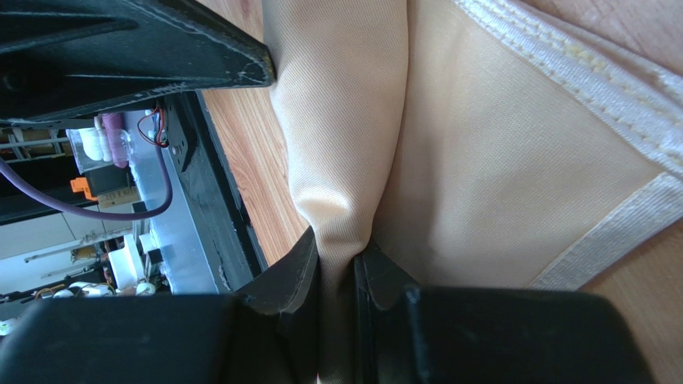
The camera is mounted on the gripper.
To grasp the napkin located at <497, 160>, the jaws have to slide right.
From the lens, the napkin located at <497, 160> is about 9.7 centimeters away.
